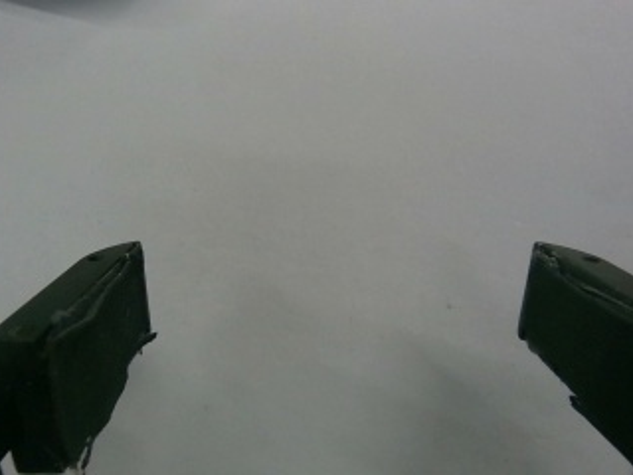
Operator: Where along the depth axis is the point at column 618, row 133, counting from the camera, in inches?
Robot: 7.2 inches, roughly.
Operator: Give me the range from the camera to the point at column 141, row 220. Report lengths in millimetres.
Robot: Around 143 millimetres.
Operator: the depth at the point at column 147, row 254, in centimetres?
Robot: Around 13.6 centimetres.
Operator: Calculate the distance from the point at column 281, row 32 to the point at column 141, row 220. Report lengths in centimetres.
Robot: Estimated: 12.0 centimetres.
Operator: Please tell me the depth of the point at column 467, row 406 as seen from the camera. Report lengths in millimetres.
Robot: 120 millimetres, roughly.
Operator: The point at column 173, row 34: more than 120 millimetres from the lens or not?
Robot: yes
